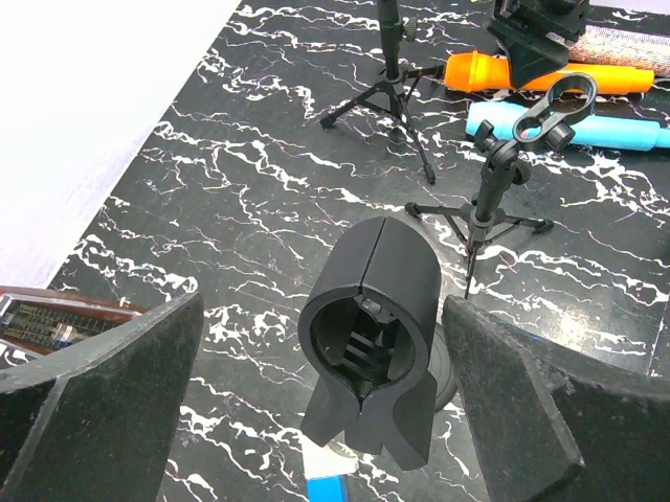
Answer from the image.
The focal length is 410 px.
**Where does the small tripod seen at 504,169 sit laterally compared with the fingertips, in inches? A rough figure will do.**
Right by 5 in

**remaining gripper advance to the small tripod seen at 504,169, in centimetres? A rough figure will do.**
15 cm

